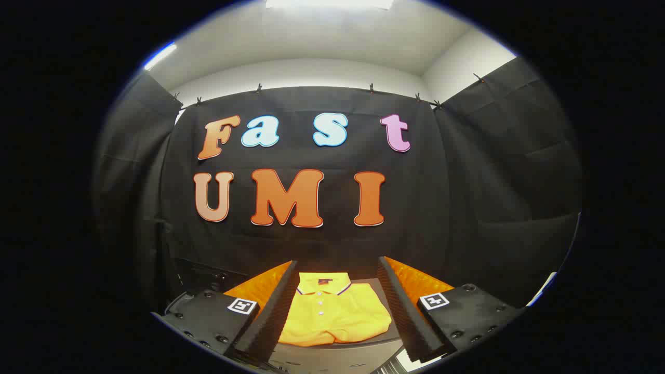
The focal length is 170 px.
between point column 410, row 94 and point column 212, row 236 which is further from camera
Reply in plain English.
Of point column 410, row 94 and point column 212, row 236, the more remote from the camera is point column 410, row 94.

Quick one: depth of point column 332, row 259? No need to be exact. Reply in plain English.
In camera coordinates, point column 332, row 259 has a depth of 81 cm.

What's the distance from my viewpoint to point column 411, row 165? No need to be exact. Reply in plain English.
Looking through the camera, point column 411, row 165 is about 91 cm away.

please estimate depth for point column 462, row 122
No need to be exact. Reply in plain English.
As far as I can tell, point column 462, row 122 is 77 cm from the camera.

How far away does point column 363, row 114 sit from the point where this was shot? No need to be exact. Reply in plain English.
Seen from the camera, point column 363, row 114 lies at a depth of 93 cm.

Tell me how far into the scene point column 231, row 87 sits, measured from the camera. No need to be exact. Reply in plain English.
The camera depth at point column 231, row 87 is 90 cm.

